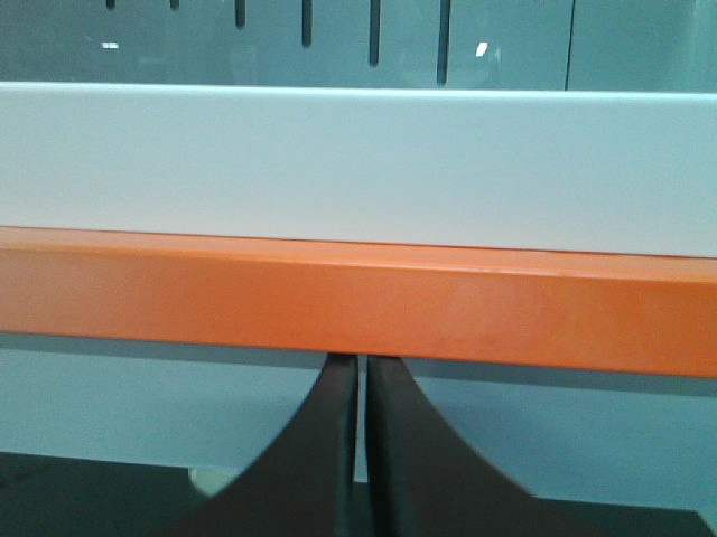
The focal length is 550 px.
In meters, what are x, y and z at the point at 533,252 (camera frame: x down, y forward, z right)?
(0.001, 0.143, 0.043)

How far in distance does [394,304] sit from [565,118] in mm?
61

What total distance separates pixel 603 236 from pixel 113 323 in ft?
0.412

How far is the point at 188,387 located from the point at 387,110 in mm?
93

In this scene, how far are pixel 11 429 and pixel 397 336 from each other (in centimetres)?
12.2

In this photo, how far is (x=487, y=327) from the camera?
0.427 feet

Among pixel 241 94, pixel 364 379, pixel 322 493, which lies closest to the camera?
pixel 322 493

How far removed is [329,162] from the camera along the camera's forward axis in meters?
0.145

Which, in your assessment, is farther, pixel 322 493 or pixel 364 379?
pixel 364 379

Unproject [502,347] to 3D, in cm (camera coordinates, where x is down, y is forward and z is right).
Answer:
(2.3, 13.0, 3.2)

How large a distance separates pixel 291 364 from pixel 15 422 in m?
0.086

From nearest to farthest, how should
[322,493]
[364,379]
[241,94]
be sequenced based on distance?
[322,493], [364,379], [241,94]

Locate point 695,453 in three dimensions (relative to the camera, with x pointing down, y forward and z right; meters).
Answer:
(0.054, 0.147, 0.086)

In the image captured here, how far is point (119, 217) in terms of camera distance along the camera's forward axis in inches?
6.11

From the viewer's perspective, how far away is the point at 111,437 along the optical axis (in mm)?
164

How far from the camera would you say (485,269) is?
0.422 ft

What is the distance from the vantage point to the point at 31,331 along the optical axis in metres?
0.145

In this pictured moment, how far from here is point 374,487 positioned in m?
0.087

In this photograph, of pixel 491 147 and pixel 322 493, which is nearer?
pixel 322 493

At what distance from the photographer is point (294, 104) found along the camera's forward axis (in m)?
0.144

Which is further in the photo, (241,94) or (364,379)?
(241,94)

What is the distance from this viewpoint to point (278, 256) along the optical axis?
13.5 cm

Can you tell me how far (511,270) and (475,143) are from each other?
3.4 centimetres
